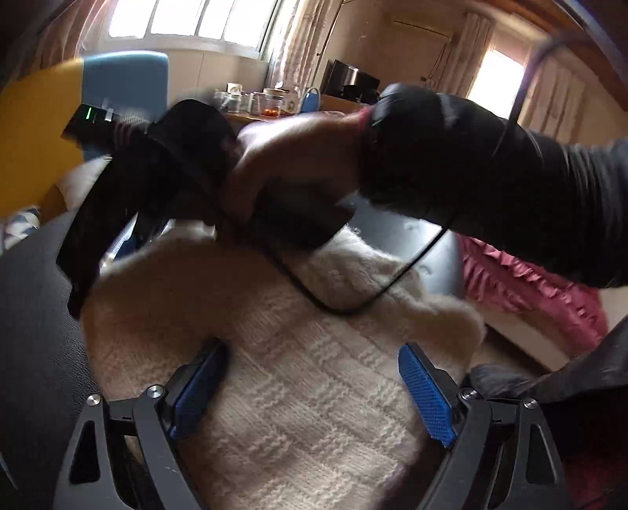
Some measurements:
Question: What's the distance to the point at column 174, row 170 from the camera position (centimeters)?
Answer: 10.0 cm

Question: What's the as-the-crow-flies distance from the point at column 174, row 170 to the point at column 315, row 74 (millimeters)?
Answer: 1977 mm

